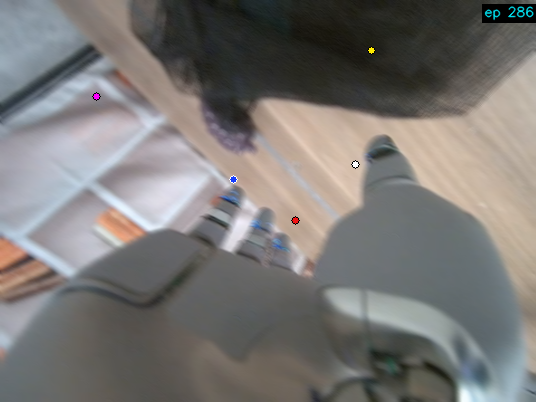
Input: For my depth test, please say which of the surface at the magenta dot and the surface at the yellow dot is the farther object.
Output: The surface at the magenta dot
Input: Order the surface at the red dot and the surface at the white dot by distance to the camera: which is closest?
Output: The surface at the white dot
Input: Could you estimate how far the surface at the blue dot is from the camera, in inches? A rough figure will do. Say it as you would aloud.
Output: Twenty-seven inches
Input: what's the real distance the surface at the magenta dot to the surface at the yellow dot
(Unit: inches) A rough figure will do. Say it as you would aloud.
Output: Twenty-eight inches
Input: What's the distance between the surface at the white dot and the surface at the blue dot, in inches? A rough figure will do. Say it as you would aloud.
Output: Fifteen inches
